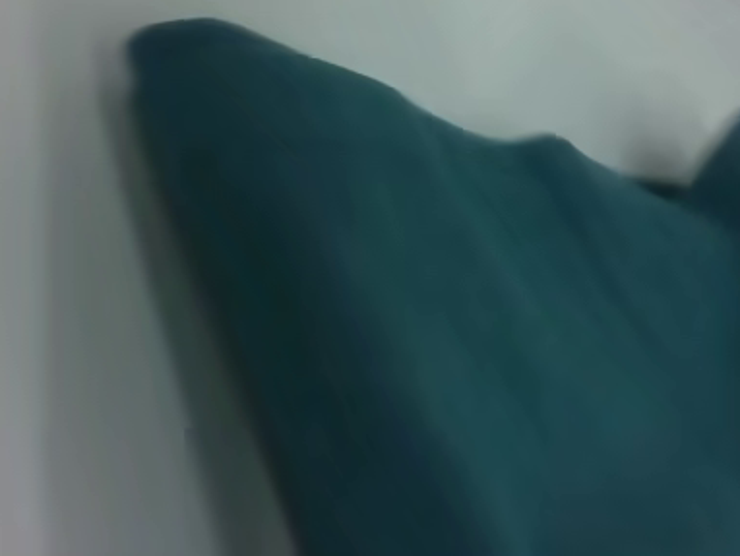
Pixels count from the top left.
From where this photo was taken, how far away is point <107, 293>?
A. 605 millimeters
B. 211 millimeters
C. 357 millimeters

B

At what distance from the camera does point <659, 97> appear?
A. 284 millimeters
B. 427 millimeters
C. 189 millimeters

B

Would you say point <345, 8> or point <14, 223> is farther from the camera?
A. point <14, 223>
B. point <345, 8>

B

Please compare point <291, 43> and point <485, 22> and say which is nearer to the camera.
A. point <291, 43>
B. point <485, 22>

A

